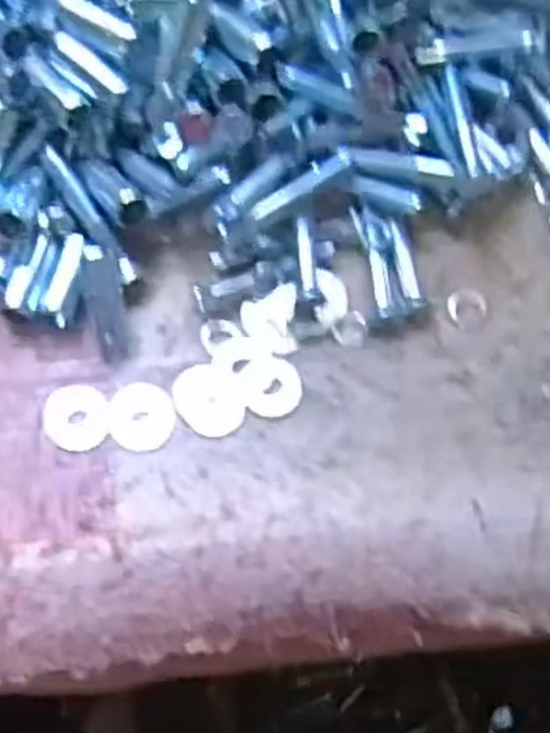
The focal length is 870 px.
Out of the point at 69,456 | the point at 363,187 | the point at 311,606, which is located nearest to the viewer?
the point at 311,606

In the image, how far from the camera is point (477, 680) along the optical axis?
682mm

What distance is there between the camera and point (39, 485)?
304 mm

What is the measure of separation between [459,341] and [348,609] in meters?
0.111

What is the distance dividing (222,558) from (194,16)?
19.5 centimetres

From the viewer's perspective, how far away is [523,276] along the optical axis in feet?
1.141

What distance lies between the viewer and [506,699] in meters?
0.673

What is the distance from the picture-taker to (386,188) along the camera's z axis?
347 mm

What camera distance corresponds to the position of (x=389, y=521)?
0.292 metres

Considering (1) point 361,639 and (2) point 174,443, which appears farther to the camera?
(2) point 174,443

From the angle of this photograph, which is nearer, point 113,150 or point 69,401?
point 69,401

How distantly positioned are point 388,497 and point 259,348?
0.075 meters

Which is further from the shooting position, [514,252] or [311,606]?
[514,252]

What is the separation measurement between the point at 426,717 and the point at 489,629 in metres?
0.432

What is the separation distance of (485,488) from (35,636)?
0.526 ft

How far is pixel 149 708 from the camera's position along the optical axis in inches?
25.95

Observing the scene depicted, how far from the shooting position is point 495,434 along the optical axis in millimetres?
316

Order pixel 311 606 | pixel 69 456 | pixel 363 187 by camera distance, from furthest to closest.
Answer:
pixel 363 187, pixel 69 456, pixel 311 606

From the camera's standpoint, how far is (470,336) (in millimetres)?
334

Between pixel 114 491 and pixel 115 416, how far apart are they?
0.030m

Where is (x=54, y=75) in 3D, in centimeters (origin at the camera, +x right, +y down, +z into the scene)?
(-8.3, -10.7, 33.9)

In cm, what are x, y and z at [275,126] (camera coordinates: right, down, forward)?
(0.0, -8.8, 33.9)

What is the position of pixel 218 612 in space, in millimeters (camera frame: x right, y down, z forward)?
(-19, 82, 280)
